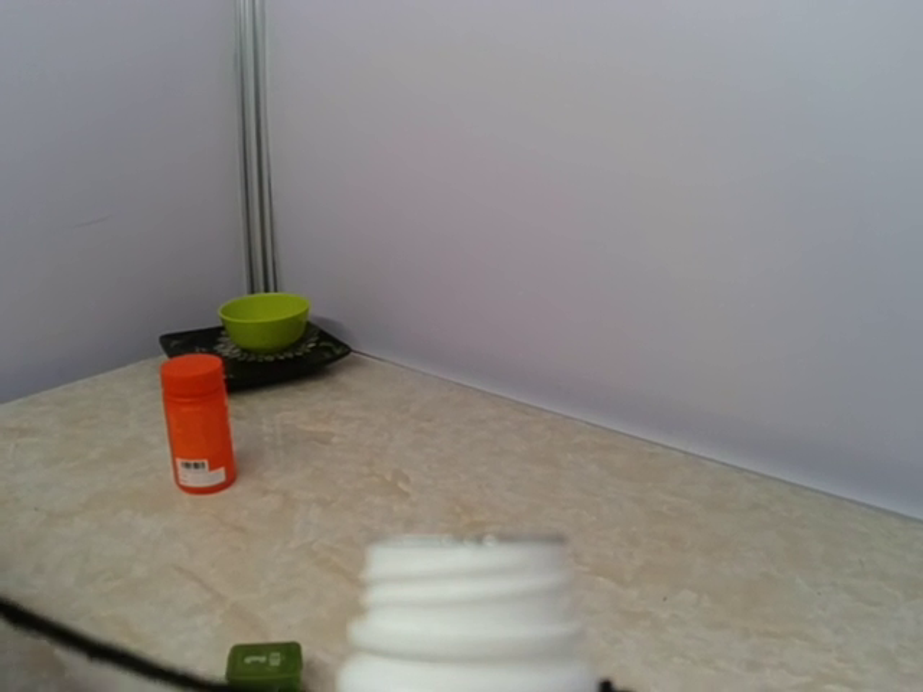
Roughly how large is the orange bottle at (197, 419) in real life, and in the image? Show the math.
Actual span ≈ 11.6 cm
Opposite edges: (189, 354), (207, 493)
Apparent span = sqrt((207 - 189)^2 + (493 - 354)^2) = 140 px
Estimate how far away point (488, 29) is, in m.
0.736
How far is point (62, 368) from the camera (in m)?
0.851
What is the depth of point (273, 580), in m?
0.487
